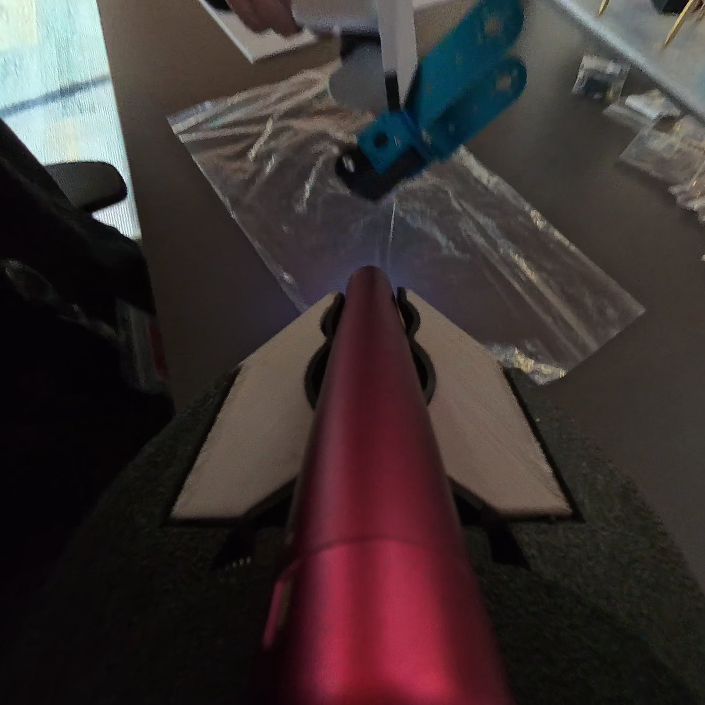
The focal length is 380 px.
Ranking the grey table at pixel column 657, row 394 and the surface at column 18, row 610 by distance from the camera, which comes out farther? The grey table at pixel column 657, row 394.
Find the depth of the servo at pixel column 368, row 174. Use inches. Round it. 8 inches.
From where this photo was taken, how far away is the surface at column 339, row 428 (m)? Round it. 0.06 meters.
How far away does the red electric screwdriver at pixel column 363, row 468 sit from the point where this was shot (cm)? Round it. 6 centimeters.
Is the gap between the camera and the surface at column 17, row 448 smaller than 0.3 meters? Yes.
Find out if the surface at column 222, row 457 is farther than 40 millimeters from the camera Yes.
